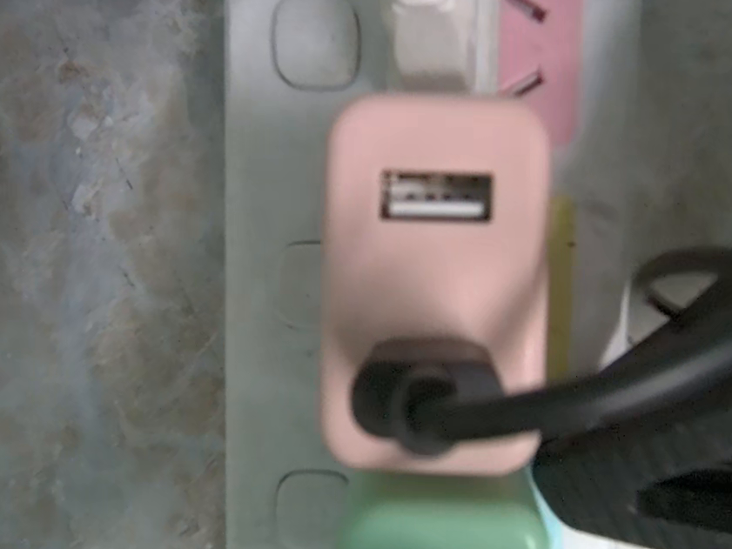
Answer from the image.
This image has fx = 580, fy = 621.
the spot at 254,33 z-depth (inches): 4.7
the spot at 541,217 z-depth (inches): 2.7
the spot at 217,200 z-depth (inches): 5.7
